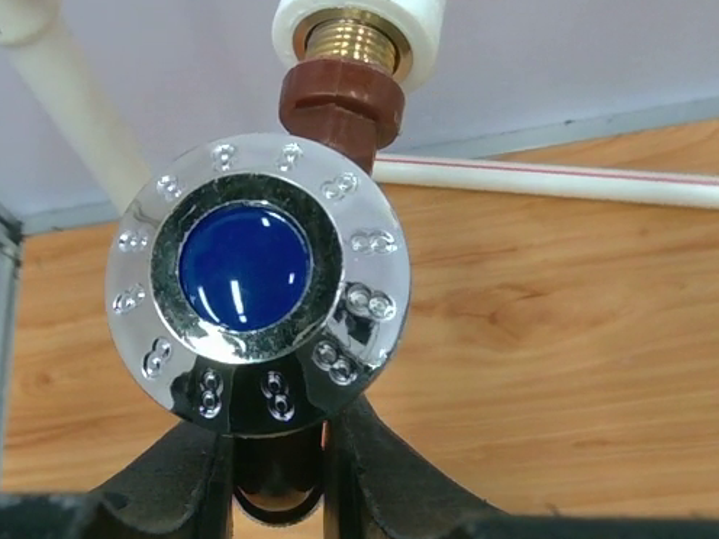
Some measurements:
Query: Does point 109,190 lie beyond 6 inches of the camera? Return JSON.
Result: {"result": true}
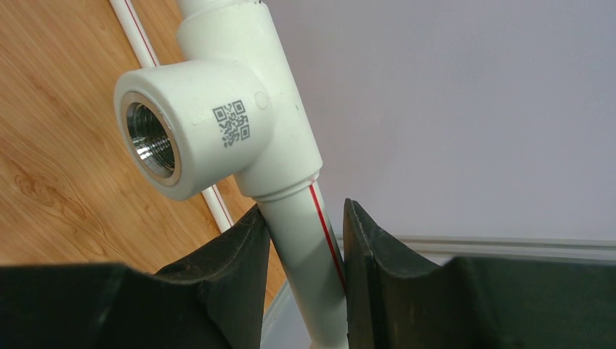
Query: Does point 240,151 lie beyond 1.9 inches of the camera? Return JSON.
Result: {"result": true}
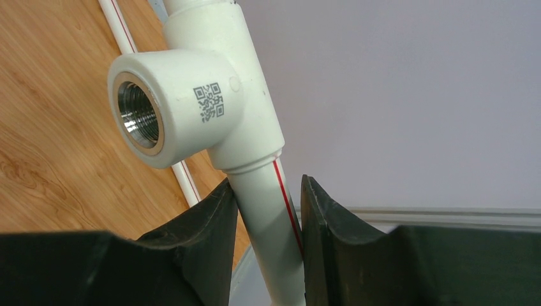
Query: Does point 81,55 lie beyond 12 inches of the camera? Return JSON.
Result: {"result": true}
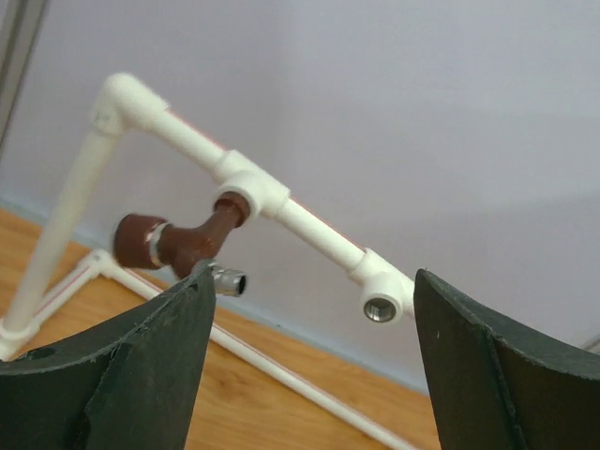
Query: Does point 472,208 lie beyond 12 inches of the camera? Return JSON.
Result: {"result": true}
